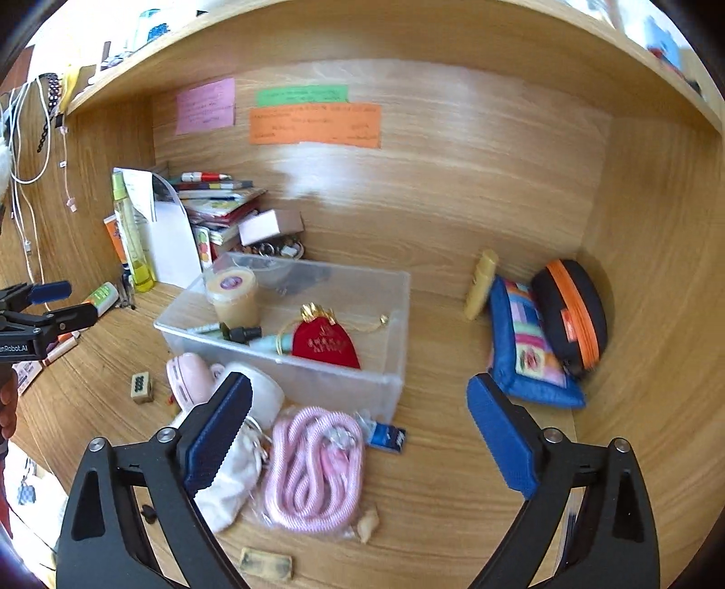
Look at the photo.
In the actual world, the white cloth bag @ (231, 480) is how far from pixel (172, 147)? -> 21.9 inches
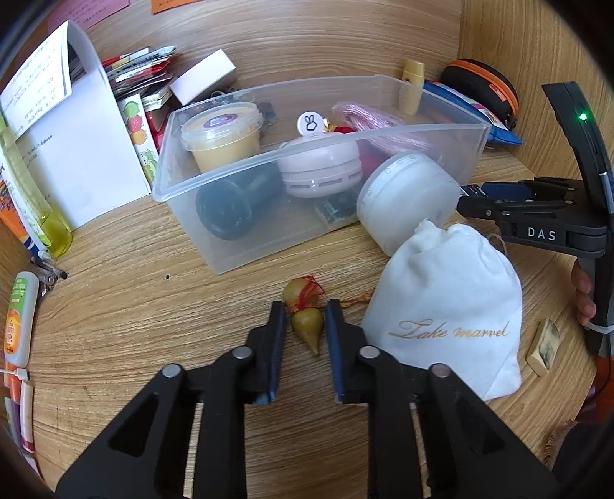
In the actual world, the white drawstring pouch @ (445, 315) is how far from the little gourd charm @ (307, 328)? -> 2.6 inches
